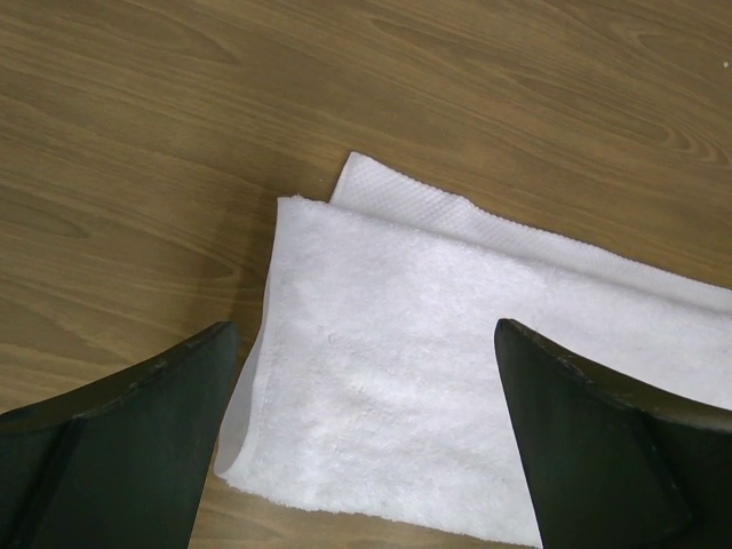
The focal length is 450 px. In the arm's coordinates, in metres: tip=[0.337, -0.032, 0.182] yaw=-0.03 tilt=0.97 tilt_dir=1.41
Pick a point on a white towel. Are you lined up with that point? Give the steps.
White towel: at (367, 406)
Going straight down, the gripper lands at: (322, 319)
Error right in the picture ≈ 0.031 m
Error up in the picture ≈ -0.057 m
Picture right, in the arm's axes = (cos(yaw), sin(yaw)) = (cos(-0.03), sin(-0.03)) = (1.000, -0.030)
Picture up, in the arm's axes = (-sin(yaw), cos(yaw)) = (0.030, 1.000)
Move = error right × picture right + error up × picture up = 0.031 × (1.000, -0.030) + (-0.057) × (0.030, 1.000) = (0.029, -0.058) m
New position = tip + move = (0.337, -0.032) + (0.029, -0.058) = (0.366, -0.090) m
Length of the move = √(0.029² + (-0.058)²) = 0.065 m
Lined up (within 0.02 m)? 0.065 ≥ 0.02, so no
